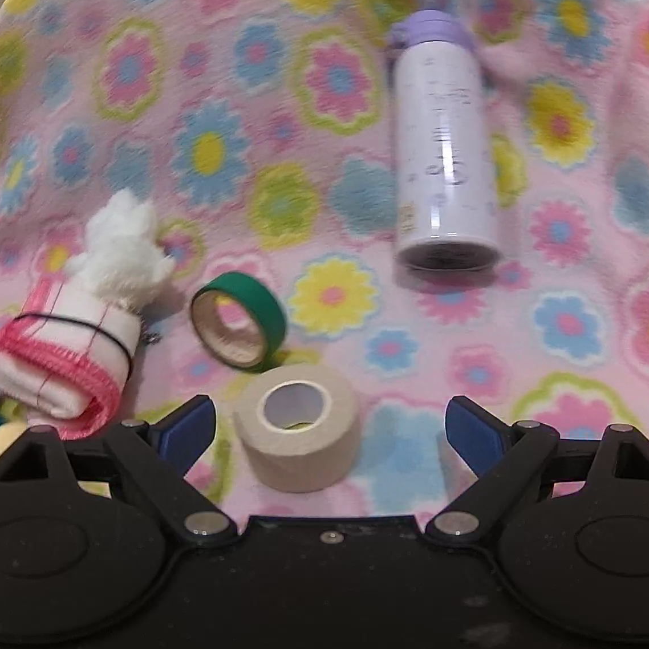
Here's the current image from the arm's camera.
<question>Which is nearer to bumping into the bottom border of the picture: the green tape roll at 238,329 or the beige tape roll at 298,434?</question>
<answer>the beige tape roll</answer>
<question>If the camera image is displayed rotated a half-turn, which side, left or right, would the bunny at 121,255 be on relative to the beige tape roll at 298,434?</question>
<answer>right</answer>
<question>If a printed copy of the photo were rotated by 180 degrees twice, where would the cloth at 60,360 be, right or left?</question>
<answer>left</answer>
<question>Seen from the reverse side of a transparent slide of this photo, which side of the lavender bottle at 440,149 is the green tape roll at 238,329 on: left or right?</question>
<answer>right</answer>
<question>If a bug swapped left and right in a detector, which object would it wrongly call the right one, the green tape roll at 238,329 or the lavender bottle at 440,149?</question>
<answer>the green tape roll</answer>
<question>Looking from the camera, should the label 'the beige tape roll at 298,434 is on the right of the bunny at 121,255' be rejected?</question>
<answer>no</answer>
